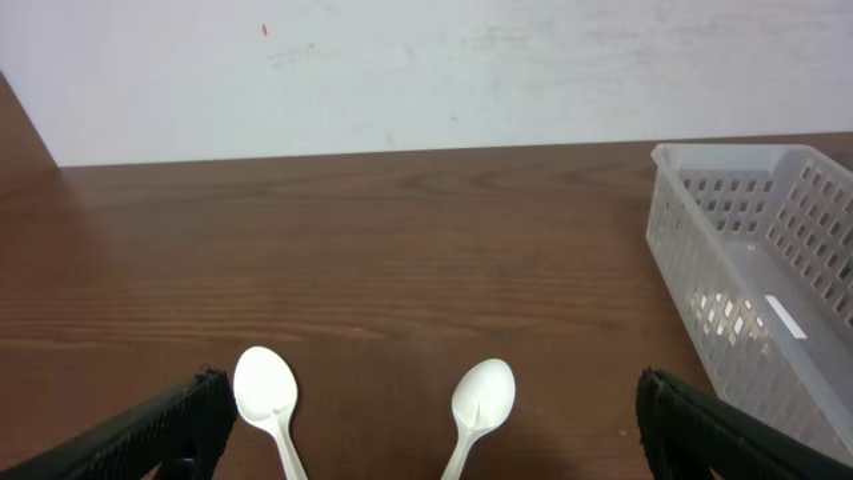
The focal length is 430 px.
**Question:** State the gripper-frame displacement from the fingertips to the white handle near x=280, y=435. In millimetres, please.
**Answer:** left 90 mm; down 148 mm; forward 111 mm

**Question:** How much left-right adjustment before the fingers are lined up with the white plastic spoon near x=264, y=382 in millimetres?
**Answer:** left 109 mm

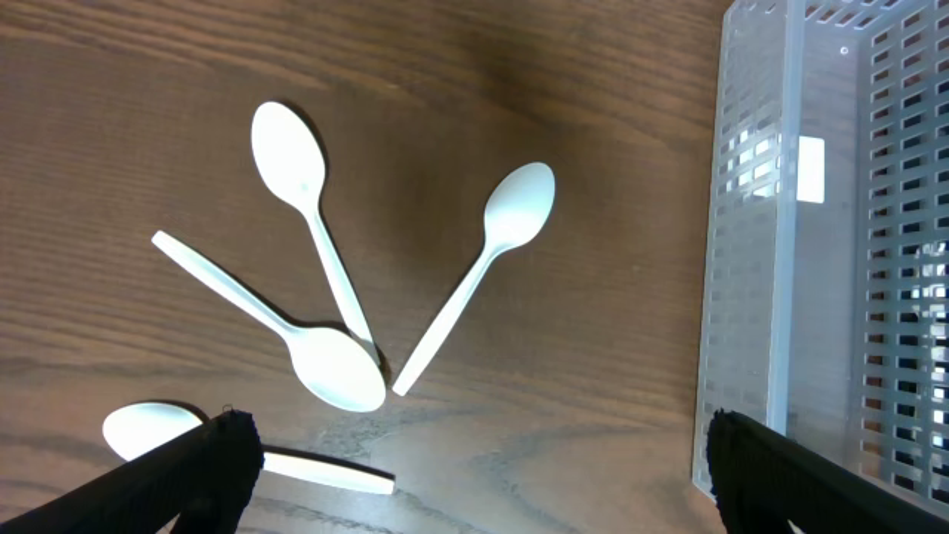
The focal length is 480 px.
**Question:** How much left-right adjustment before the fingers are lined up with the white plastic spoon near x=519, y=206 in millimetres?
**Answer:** right 26 mm

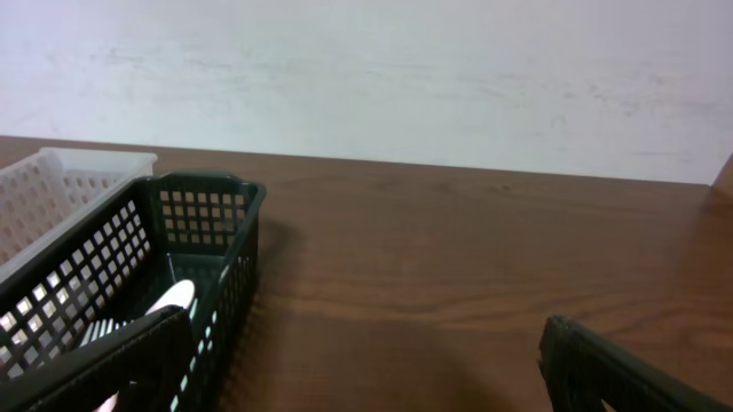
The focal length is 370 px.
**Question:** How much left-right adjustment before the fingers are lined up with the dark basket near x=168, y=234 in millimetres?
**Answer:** left 194 mm

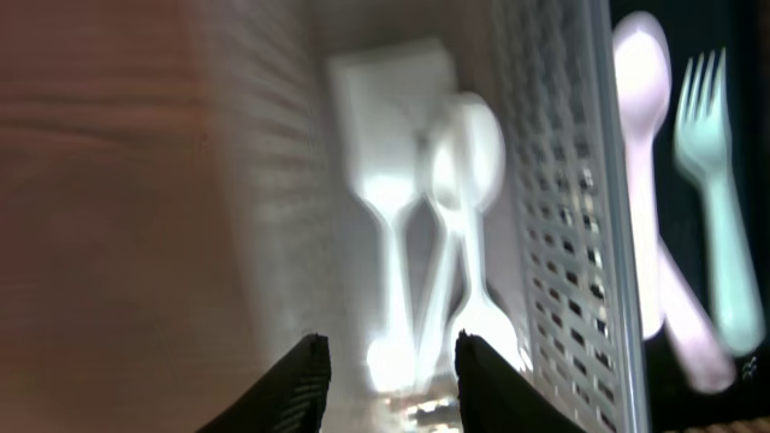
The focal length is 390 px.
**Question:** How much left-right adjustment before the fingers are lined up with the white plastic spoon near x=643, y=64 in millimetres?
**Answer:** right 137 mm

